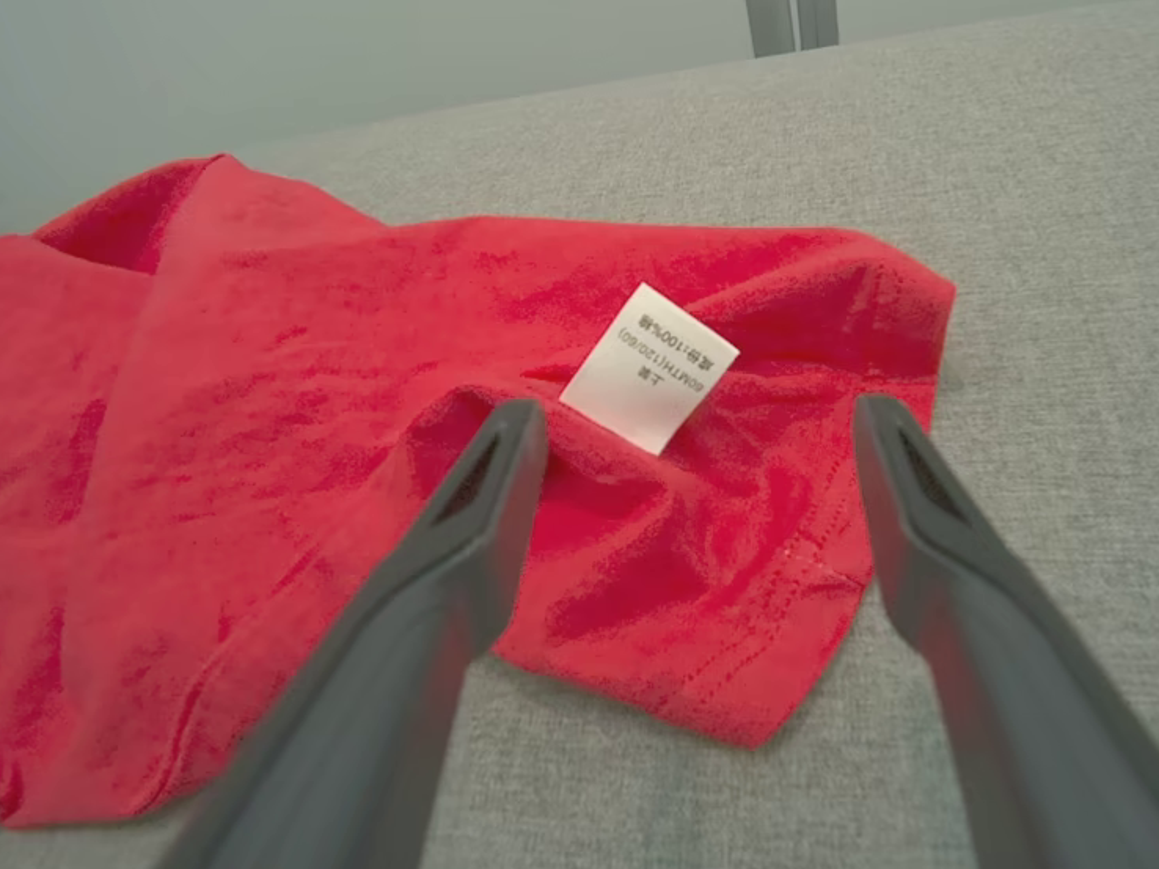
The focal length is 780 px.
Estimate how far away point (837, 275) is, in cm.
17.8
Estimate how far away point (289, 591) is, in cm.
16.4
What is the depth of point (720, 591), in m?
0.165
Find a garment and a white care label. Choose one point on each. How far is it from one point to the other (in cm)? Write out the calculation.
Garment: pixel (115, 445), depth ≈ 18.6 cm
White care label: pixel (660, 359), depth ≈ 16.5 cm
Gap across the image ≈ 13.5 cm
Depth gap = 18.6 - 16.5 = 2.1 cm
Distance = sqrt(gap across the image^2 + depth gap^2) = sqrt(13.5^2 + 2.1^2) = 13.7 cm
